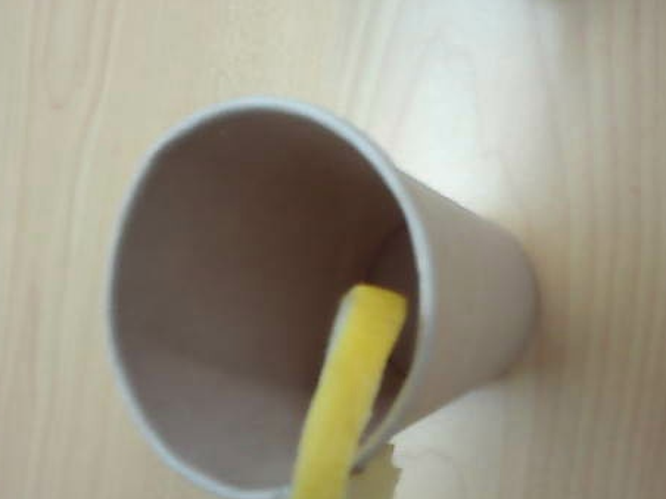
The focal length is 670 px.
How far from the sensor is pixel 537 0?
18.9 cm

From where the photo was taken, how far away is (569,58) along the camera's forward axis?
7.23 inches

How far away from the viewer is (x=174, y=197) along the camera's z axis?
123 millimetres

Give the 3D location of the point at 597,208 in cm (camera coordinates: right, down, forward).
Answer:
(7.1, -1.1, 17.7)

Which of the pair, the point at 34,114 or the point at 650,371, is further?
the point at 34,114

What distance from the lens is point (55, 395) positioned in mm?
300

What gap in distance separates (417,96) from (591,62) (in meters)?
0.052

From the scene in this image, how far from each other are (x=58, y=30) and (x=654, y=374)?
281 mm

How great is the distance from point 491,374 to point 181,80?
169mm

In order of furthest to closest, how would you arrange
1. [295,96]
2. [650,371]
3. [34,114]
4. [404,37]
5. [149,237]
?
[34,114], [295,96], [404,37], [650,371], [149,237]

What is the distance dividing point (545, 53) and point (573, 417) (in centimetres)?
10.1

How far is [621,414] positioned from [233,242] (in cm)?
11.1

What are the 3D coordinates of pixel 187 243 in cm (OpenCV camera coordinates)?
(-2.8, -0.1, 13.0)

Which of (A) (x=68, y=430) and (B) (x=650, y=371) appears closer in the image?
(B) (x=650, y=371)

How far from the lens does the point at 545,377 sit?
183 mm

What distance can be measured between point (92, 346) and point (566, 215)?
0.669ft

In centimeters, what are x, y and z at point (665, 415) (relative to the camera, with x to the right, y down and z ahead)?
(8.5, 4.2, 16.6)

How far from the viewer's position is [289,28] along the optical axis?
0.781 feet

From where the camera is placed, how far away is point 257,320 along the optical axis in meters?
0.145

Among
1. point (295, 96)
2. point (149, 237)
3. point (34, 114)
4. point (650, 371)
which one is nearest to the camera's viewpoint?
point (149, 237)

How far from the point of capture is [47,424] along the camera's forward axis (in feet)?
0.992

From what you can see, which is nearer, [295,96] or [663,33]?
[663,33]

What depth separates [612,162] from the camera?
0.176 metres
